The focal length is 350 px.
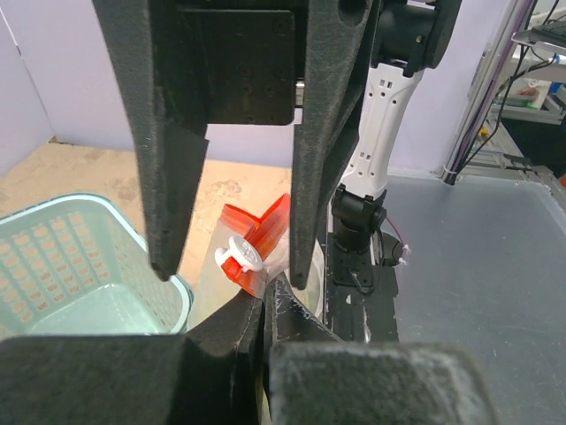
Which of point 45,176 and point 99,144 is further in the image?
point 99,144

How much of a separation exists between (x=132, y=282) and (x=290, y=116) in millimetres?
466

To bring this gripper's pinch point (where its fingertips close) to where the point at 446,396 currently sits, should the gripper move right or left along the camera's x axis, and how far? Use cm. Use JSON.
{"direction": "right", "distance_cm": 2.2}

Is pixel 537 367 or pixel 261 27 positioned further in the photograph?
pixel 537 367

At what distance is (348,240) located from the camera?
0.611 meters

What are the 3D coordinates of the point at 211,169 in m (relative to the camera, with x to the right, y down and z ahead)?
(-0.184, -0.112, 0.836)

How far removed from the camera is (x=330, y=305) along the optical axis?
0.565 meters

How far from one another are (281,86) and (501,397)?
534 millimetres

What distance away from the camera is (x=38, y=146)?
864mm

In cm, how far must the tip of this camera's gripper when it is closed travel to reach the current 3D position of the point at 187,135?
6.7

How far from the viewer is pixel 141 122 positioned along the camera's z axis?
0.096 m

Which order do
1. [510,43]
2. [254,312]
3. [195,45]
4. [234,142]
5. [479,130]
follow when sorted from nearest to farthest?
[254,312]
[195,45]
[510,43]
[479,130]
[234,142]

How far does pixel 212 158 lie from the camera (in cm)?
91.3

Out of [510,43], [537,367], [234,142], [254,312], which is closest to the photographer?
[254,312]

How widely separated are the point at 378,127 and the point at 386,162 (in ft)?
0.206

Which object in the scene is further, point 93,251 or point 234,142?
point 234,142

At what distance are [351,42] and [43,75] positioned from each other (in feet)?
3.230

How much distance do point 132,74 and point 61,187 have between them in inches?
31.39

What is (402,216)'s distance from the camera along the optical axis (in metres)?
0.741

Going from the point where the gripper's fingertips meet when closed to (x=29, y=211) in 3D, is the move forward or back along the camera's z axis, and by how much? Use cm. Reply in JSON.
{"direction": "forward", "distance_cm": 30.1}

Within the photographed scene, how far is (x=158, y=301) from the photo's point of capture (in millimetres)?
462

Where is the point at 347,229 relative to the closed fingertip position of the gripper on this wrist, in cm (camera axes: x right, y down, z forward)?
(11.2, 0.0, 45.1)

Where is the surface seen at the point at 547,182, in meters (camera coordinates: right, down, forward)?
(0.668, -0.084, 0.872)

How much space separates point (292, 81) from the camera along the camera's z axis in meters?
0.137

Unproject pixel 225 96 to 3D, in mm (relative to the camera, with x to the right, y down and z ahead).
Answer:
(-26, -50, 143)

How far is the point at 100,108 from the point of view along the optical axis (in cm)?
85.2

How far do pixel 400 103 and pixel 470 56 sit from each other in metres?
0.374
